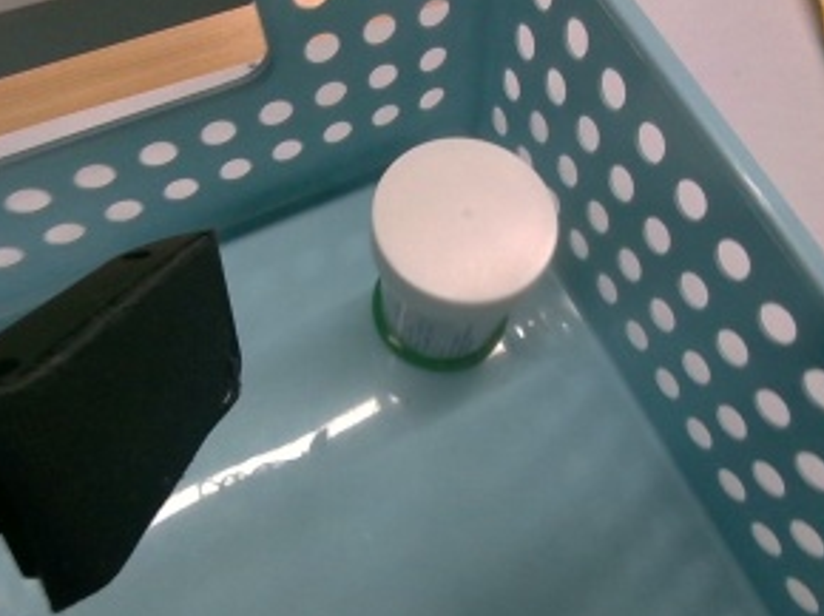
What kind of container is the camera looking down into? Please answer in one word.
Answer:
Basket
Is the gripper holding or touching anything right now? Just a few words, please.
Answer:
Nothing that I can see
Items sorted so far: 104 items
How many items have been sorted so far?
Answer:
So far, 104 items have been sorted.
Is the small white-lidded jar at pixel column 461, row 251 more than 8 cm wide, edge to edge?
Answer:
No
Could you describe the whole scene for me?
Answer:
The camera looks down into a blue-green plastic basket with rows of round holes in its sides. A small round container with a white lid and a green rim at its base stands near a corner, and a dark, angular piece that may be part of the gripper juts in from the left. Light reflects off the basket's shiny floor.
